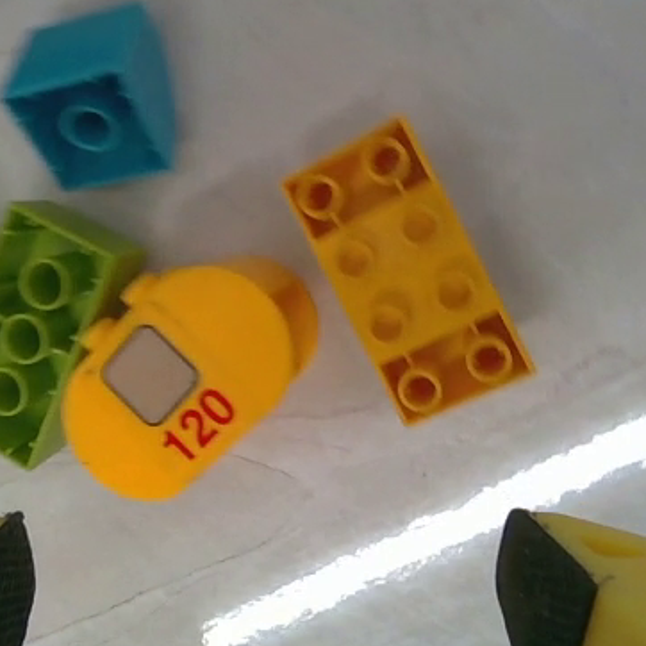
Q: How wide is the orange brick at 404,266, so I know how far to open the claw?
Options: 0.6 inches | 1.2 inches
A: 1.2 inches
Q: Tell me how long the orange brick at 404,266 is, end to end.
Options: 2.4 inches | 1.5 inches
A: 2.4 inches
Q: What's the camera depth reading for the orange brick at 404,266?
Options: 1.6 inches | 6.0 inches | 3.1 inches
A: 6.0 inches
